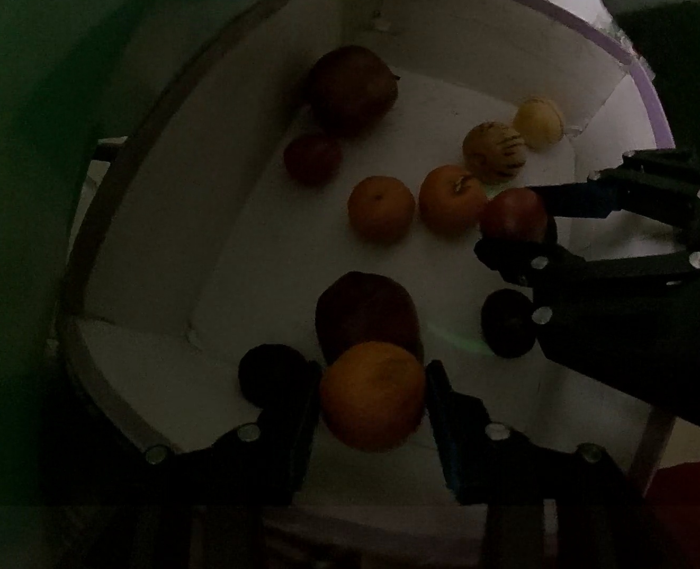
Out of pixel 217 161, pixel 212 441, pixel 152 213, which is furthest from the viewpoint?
pixel 217 161

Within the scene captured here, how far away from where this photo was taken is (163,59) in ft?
0.335

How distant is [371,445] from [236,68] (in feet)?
0.648

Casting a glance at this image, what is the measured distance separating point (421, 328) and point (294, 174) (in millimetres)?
133

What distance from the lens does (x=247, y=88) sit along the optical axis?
0.167 m

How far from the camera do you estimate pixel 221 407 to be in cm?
14.1

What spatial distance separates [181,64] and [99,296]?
0.115 meters

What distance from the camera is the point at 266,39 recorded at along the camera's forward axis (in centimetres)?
15.6

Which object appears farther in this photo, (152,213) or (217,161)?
(217,161)

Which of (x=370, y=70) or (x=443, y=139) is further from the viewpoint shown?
(x=443, y=139)

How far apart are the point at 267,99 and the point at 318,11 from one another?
8.7 centimetres

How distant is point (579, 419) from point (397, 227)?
16.1cm

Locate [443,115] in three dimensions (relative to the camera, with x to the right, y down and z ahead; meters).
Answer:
(0.077, -0.144, 0.242)

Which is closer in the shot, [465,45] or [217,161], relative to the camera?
[217,161]

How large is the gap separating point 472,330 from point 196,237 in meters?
0.181

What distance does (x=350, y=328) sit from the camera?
15.4cm

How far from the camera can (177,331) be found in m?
0.191

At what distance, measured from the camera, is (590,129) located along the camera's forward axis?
206mm

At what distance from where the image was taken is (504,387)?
0.185 meters

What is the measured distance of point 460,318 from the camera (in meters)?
0.198

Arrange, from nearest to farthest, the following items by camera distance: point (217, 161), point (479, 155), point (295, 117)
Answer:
point (217, 161) → point (479, 155) → point (295, 117)

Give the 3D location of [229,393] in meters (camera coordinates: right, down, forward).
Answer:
(-0.067, 0.059, 0.162)

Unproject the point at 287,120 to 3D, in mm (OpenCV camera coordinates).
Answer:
(-50, -126, 227)
